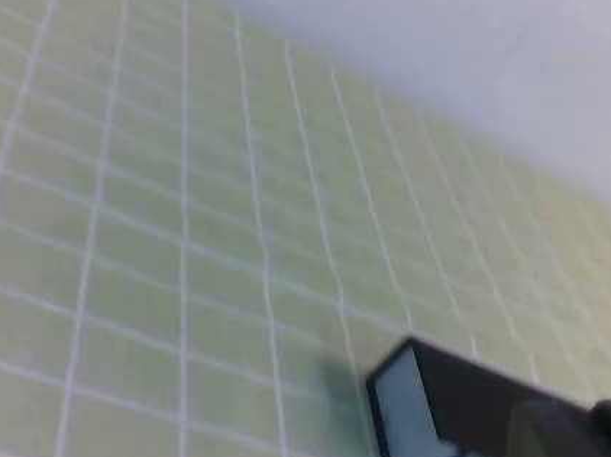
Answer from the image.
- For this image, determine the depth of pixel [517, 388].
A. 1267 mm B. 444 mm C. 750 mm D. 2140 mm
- B.
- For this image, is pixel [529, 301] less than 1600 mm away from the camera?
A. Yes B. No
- A.
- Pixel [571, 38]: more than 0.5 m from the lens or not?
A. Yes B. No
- A.
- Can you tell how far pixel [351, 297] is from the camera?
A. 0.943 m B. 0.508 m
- B.
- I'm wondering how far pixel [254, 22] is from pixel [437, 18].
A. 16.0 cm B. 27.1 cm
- A.
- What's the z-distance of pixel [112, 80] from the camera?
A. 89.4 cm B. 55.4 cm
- B.
